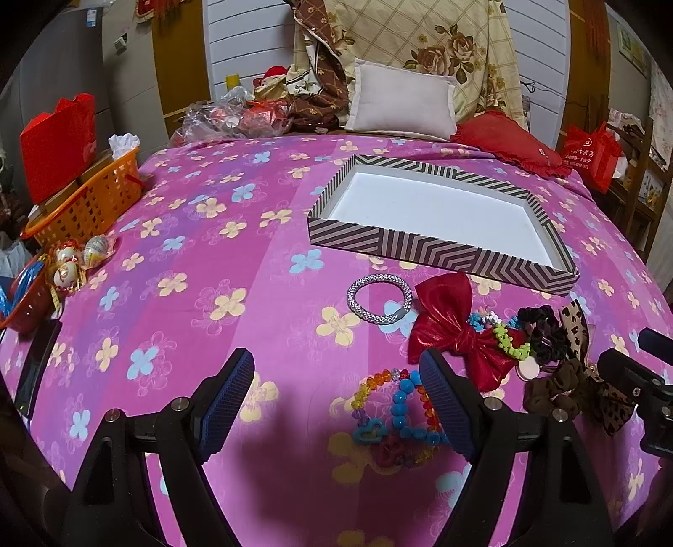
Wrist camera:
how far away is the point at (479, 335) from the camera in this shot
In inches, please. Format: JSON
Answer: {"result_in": 7.1}
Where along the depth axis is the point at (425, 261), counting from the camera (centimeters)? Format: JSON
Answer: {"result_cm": 26.0}
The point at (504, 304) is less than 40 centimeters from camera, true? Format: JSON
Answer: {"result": true}
